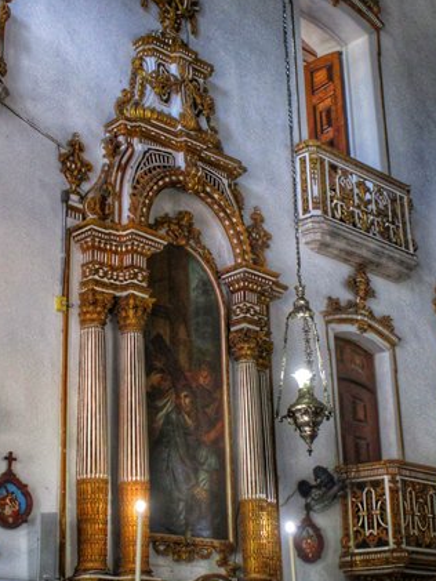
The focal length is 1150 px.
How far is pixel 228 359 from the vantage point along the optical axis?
12362 mm

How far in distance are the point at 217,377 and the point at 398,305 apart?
390 centimetres

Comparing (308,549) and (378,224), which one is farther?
(378,224)

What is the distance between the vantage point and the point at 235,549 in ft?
38.1

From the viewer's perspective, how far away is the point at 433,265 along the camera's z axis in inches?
635

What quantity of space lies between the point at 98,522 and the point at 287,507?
2899 mm

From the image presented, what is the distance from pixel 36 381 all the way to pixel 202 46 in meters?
5.11

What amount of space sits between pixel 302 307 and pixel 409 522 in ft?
9.41

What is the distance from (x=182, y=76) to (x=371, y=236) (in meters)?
3.38

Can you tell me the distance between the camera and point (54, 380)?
1057 centimetres

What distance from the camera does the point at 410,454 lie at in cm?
1434

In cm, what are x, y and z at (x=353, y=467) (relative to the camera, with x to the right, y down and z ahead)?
(153, 198, 1289)

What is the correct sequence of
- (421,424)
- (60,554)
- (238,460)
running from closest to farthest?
(60,554)
(238,460)
(421,424)

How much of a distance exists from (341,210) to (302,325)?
180 cm

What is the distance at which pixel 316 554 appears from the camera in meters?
12.5

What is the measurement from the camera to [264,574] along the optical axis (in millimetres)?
11502

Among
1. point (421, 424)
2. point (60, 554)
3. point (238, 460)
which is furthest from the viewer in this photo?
point (421, 424)

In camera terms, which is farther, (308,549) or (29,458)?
(308,549)

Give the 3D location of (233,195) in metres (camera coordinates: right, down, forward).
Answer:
(0.18, -1.08, 13.03)

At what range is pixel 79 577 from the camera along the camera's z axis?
994 centimetres

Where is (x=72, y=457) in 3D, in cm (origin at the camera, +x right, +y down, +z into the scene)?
(-133, 152, 1046)

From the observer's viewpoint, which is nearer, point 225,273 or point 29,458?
point 29,458

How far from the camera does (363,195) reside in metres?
14.9
